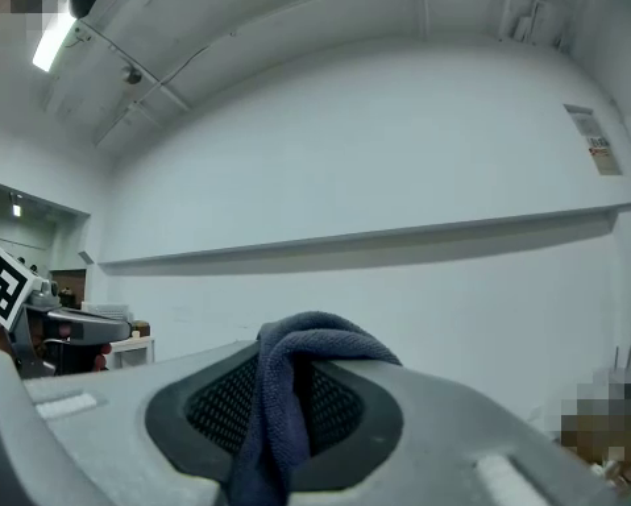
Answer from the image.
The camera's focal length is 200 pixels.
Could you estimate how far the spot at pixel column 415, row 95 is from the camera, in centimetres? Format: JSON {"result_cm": 101.5}
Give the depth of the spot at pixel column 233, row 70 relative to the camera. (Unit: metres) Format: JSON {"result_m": 1.344}
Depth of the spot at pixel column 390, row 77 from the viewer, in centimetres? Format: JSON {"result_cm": 107.7}
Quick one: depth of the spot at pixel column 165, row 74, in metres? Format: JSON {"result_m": 1.099}
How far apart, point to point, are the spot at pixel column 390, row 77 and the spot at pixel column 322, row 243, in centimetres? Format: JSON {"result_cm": 124.3}
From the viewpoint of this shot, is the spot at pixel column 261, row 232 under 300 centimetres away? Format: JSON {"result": true}
